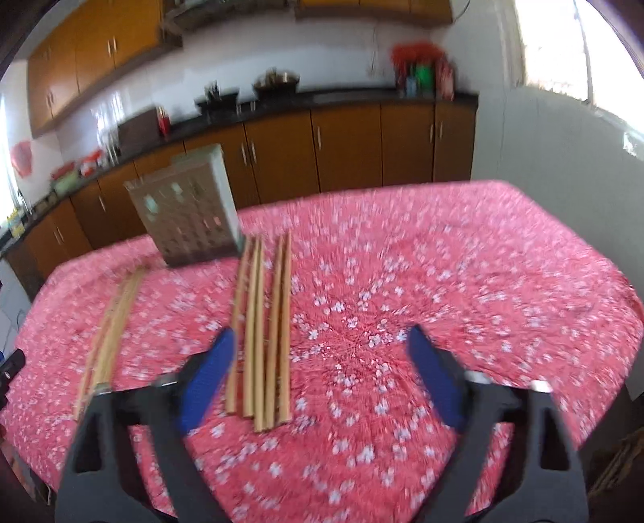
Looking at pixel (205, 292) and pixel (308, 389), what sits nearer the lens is pixel (308, 389).
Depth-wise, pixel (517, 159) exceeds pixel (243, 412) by 36 inches.
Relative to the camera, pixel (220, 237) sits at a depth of 13 inches.
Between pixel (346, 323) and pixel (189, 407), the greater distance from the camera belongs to pixel (346, 323).
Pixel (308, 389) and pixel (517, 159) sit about 67 inches from each other.
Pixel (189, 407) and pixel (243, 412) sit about 5 inches from each other.
